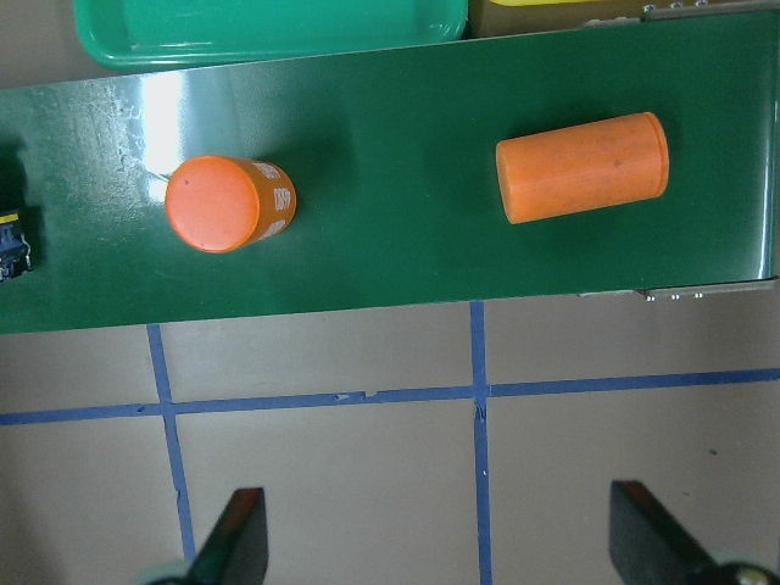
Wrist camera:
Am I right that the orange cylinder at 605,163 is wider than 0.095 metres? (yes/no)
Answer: no
